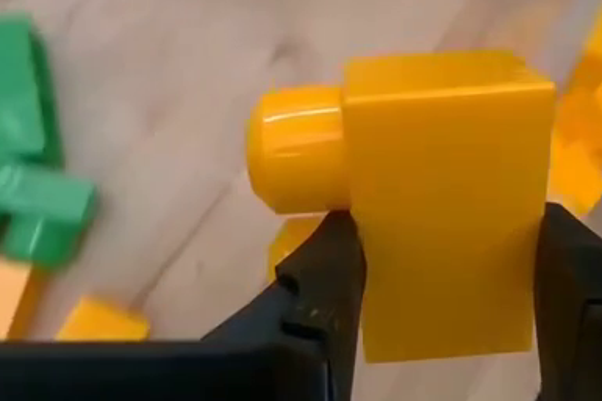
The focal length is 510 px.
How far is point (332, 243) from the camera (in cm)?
8.7
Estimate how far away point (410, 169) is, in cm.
9.1
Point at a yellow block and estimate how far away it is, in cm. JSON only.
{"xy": [97, 321], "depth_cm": 21.1}
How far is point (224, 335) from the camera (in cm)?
6.2
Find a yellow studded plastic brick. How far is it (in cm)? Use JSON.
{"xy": [446, 111], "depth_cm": 8.7}
